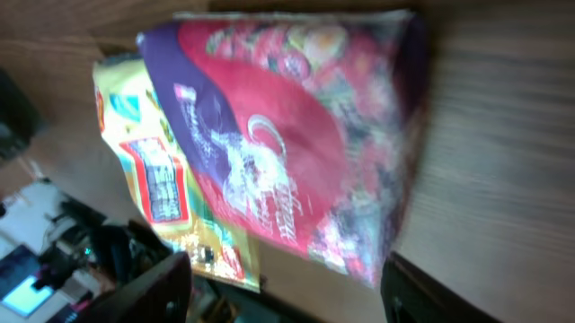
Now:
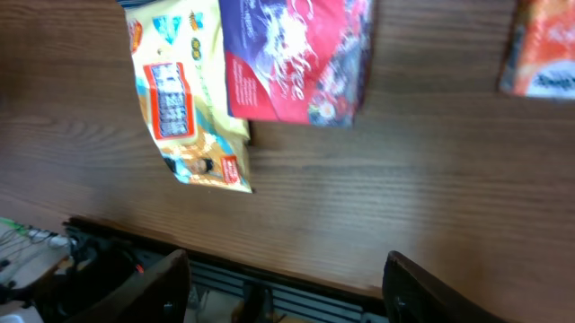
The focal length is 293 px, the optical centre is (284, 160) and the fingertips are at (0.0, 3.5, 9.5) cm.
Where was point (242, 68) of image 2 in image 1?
[211, 184]
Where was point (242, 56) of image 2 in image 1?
[207, 172]
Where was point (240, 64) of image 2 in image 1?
[208, 179]
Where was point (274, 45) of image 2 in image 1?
[241, 176]
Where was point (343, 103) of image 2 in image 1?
[357, 261]
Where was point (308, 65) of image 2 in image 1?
[299, 205]
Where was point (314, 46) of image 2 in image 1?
[300, 186]
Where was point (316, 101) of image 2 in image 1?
[318, 247]
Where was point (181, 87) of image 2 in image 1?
[169, 160]
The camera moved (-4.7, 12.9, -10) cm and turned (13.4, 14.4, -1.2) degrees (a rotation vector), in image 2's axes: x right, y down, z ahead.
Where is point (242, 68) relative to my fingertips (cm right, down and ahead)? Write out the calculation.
In image 1: (211, 184)
Lens distortion: small
Corrected for the turn = (211, 184) rotated by (-13.4, -14.4, 1.2) degrees = (118, 260)
Disparity in y = 260 - 68 = 192 px
Pixels from centre = 260 - 160 = 100 px
Depth = (focal length · move down - pixels from centre · move ahead) / disparity = (293 · 12.9 - 100 · (-10)) / 192 = (3779.7 - (-1000)) / 192 = 4779.7 / 192 = 24.9 cm
Right of the camera ≈ -3.7 cm
Down from the camera ≈ -7.9 cm
Offset = (right, down, depth) - fingertips = (-3.7, -7.9, 24.9) - (0.0, 3.5, 9.5) = (-3.7, -11.4, 15.4) cm
Between the fingers? no
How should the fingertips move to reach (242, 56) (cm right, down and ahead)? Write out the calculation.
In image 1: (207, 172)
Lens distortion: small
Corrected for the turn = (207, 172) rotated by (-13.4, -14.4, 1.2) degrees = (114, 246)
Disparity in y = 246 - 56 = 190 px
Pixels from centre = 246 - 160 = 86 px
Depth = (focal length · move down - pixels from centre · move ahead) / disparity = (293 · 12.9 - 86 · (-10)) / 190 = (3779.7 - (-860)) / 190 = 4639.7 / 190 = 24.4 cm
Right of the camera = (x - centre x) · depth / focal length = (242 - 284) · 24.4 / 293 = -3.5 cm
Down from the camera = (y - centre y) · depth / focal length = (56 - 160) · 24.4 / 293 = -8.7 cm
Offset = (right, down, depth) - fingertips = (-3.5, -8.7, 24.4) - (0.0, 3.5, 9.5) = (-3.5, -12.2, 14.9) cm
Between the fingers? no
